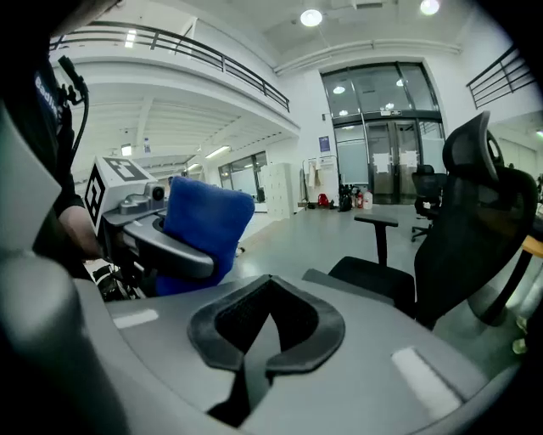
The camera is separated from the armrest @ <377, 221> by 0.6 metres.
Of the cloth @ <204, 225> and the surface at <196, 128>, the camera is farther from the surface at <196, 128>.
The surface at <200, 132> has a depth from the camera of 2.7 metres.
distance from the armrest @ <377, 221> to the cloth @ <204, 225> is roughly 0.8 metres
